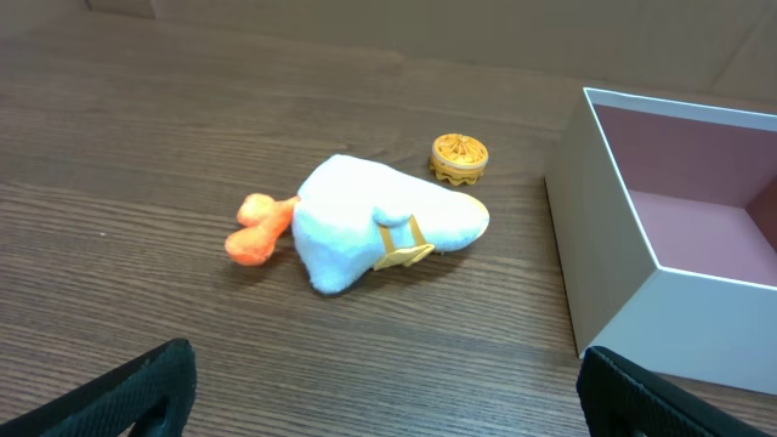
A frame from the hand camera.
fingertip-to-box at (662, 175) distance (m): 0.37
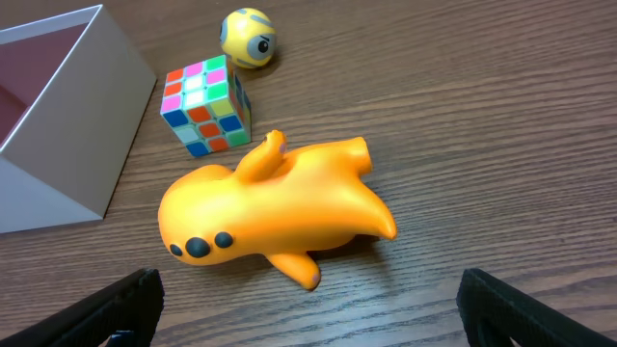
fingertip-to-multicoloured puzzle cube distance (m): 0.19
